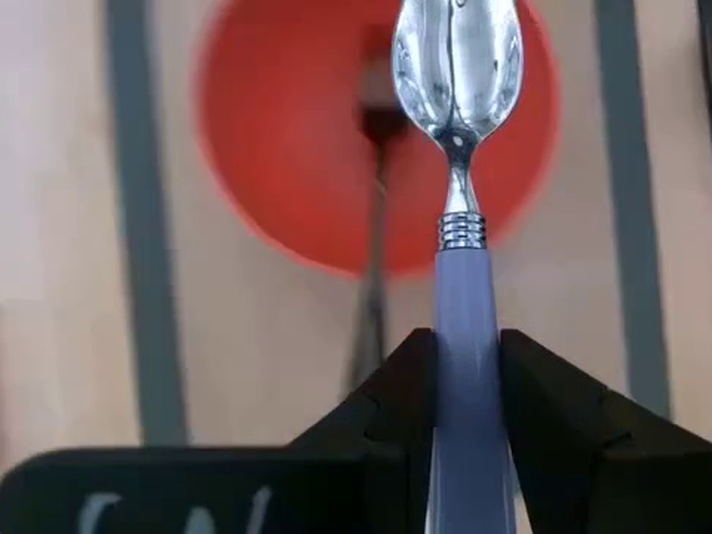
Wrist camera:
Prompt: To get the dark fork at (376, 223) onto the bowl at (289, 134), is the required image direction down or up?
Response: up

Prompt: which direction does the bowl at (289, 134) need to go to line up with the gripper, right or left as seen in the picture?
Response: right

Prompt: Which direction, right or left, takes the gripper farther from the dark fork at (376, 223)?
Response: right

